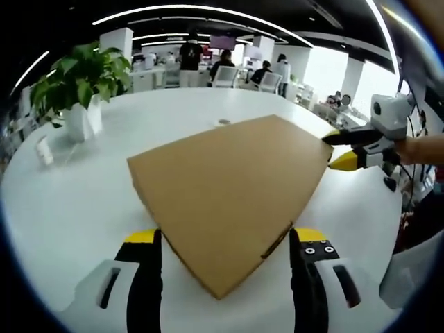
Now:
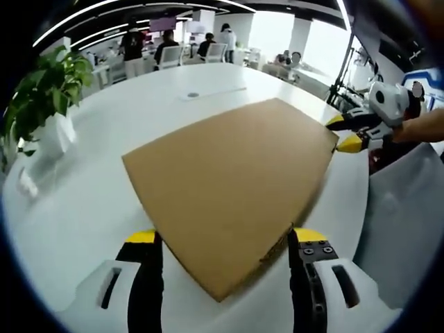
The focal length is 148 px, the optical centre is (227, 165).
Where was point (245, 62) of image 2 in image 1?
[298, 99]
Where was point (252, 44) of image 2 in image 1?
[306, 81]
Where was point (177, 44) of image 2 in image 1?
[233, 65]
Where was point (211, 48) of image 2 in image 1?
[266, 76]
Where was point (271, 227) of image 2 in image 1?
moved
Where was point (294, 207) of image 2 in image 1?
moved
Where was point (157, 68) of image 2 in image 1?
[211, 84]
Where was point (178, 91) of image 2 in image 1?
[213, 114]
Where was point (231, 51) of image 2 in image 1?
[285, 84]
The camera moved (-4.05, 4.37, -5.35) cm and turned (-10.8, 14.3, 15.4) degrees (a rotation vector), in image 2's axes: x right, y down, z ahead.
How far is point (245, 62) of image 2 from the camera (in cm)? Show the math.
Same point in image 1: (298, 99)
Lens distortion: too large to triangulate
Estimated depth ~ 382.5 cm
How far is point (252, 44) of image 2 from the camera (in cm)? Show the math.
Same point in image 1: (306, 81)
Lens distortion: too large to triangulate
Estimated depth ~ 399.0 cm
